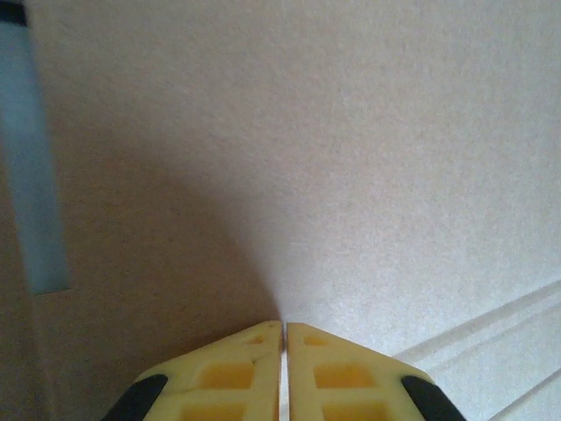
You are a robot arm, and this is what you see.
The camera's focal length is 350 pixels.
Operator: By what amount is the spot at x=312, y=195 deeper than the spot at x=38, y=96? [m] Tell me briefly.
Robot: The spot at x=312, y=195 is farther from the camera than the spot at x=38, y=96 by 0.036 m.
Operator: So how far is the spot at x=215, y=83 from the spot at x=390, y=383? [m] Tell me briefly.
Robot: The distance from the spot at x=215, y=83 to the spot at x=390, y=383 is 0.072 m.
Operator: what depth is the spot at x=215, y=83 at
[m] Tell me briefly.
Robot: The spot at x=215, y=83 has a depth from the camera of 0.079 m.
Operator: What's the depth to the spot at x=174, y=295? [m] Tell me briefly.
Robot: The depth of the spot at x=174, y=295 is 0.079 m.
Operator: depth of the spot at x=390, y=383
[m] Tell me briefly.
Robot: Measured from the camera, the spot at x=390, y=383 is 0.062 m away.
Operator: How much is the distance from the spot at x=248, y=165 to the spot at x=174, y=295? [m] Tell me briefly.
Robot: Taking depth into account, the spot at x=248, y=165 and the spot at x=174, y=295 are 0.036 m apart.
